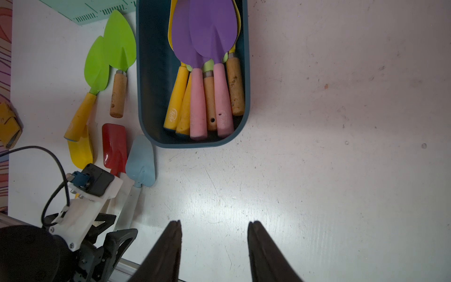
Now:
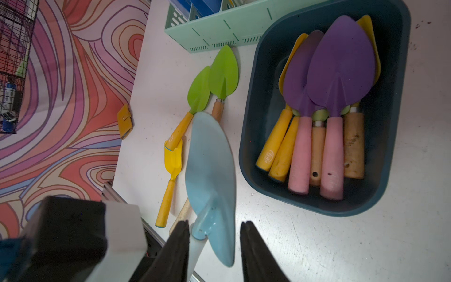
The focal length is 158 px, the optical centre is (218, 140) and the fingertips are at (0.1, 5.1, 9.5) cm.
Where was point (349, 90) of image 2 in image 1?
[223, 39]
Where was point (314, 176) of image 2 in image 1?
[212, 122]
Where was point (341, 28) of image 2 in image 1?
out of view
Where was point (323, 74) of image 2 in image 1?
[201, 25]
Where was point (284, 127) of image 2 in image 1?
[183, 84]
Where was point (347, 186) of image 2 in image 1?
[235, 122]
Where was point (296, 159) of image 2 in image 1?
[192, 107]
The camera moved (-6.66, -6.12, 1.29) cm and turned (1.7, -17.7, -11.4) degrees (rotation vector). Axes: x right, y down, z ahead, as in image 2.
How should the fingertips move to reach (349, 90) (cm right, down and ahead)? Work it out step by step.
Match in image 1: (223, 39)
Lens distortion: small
Corrected for the turn = (223, 39) rotated by (-1.7, 17.7, 11.4) degrees = (294, 46)
Shift in x = 294 - 349 = -55 px
Pixels from centre = 294 - 218 = 76 px
Depth = (focal length * move right - pixels from centre * move ahead) / shift = (158 * (-6.66) - 76 * 1.29) / (-55) = (-1052.28 - 98.04) / (-55) = -1150.32 / (-55) = 20.9 cm
Right of the camera ~ 17.4 cm
Down from the camera ~ -6.2 cm
From the fingertips = (right, down, depth) - fingertips = (17.4, -6.2, 20.9) - (0.1, 5.1, 9.5) = (17.3, -11.3, 11.4) cm
Between the fingers? no
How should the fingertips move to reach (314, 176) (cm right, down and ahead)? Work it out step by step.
Match in image 1: (212, 122)
Lens distortion: small
Corrected for the turn = (212, 122) rotated by (-1.7, 17.7, 11.4) degrees = (265, 130)
Shift in x = 265 - 314 = -49 px
Pixels from centre = 265 - 218 = 47 px
Depth = (focal length * move right - pixels from centre * move ahead) / shift = (158 * (-6.66) - 47 * 1.29) / (-49) = (-1052.28 - 60.63) / (-49) = -1112.91 / (-49) = 22.7 cm
Right of the camera ~ 13.9 cm
Down from the camera ~ 4.8 cm
From the fingertips = (right, down, depth) - fingertips = (13.9, 4.8, 22.7) - (0.1, 5.1, 9.5) = (13.8, -0.3, 13.2) cm
Between the fingers? no
